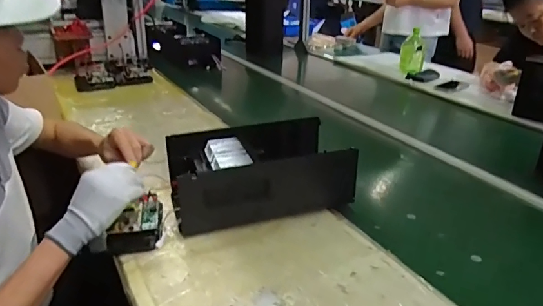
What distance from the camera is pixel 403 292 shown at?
0.689 m

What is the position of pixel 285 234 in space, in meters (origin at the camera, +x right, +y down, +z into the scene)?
(0.027, 0.156, 0.855)

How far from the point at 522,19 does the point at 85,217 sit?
156.2cm

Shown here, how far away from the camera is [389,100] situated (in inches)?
106.91

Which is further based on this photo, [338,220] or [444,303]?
[338,220]

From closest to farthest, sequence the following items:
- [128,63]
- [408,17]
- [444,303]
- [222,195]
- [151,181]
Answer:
[444,303], [222,195], [151,181], [128,63], [408,17]

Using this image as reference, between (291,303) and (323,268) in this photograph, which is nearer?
(291,303)

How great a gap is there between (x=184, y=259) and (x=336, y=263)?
262mm

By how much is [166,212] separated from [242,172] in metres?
0.178

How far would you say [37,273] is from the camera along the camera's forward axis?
0.693 meters

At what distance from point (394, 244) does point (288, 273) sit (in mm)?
221

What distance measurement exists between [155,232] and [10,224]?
0.829 ft

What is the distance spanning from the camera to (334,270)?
75.0 cm

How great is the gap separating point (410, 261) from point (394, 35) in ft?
5.871

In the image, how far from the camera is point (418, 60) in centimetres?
198.1

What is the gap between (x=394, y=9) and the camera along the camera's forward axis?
2.346 m

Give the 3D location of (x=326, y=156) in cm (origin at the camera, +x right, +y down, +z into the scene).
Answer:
(11.0, 0.7, 88.2)

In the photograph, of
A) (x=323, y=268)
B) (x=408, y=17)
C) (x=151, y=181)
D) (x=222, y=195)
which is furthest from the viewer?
(x=408, y=17)

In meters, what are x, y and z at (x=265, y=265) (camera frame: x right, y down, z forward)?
(-0.010, 0.193, 0.769)

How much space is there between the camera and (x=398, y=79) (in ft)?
6.236

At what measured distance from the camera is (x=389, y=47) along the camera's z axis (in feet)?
7.811

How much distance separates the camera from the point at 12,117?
97.4cm

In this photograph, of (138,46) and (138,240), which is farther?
(138,46)
